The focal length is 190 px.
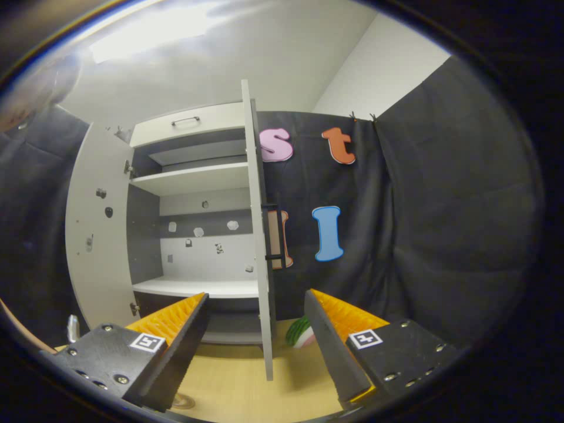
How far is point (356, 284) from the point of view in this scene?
35.42 inches

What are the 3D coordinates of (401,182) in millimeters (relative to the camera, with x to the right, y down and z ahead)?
(682, -186, 900)

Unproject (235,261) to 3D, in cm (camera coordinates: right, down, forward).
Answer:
(-20.2, 25.3, 79.3)

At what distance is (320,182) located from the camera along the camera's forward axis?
0.946 metres

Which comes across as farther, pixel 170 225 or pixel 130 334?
pixel 170 225

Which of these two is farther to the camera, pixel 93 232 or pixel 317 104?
pixel 317 104

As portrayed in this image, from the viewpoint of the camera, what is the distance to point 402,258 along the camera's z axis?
0.843 metres

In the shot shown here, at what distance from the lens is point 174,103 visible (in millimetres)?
1738

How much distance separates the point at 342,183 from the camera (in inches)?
37.85

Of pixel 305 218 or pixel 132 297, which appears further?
pixel 305 218

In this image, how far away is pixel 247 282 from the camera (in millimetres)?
713

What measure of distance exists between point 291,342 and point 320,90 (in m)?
2.877

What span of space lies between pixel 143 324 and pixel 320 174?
0.972 meters

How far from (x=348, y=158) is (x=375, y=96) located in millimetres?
843

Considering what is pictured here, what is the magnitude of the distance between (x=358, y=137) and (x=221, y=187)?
0.887 meters

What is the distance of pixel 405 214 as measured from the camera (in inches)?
34.23

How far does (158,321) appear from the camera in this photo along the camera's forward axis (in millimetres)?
80

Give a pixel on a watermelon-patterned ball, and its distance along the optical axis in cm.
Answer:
(302, 333), 57.7 cm
